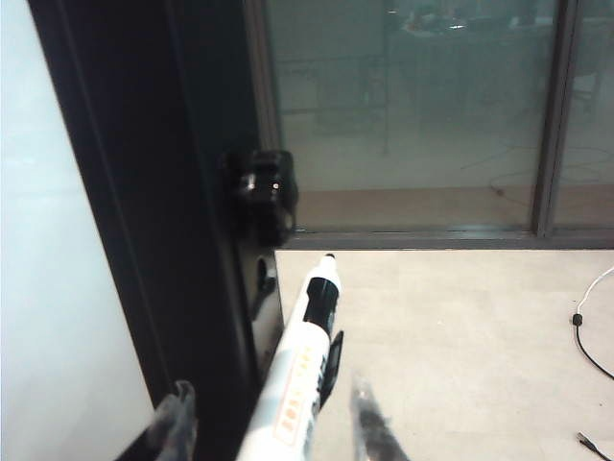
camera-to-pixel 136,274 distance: 9.5 cm
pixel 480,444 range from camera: 100.5 cm
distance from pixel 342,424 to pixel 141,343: 107.4 cm
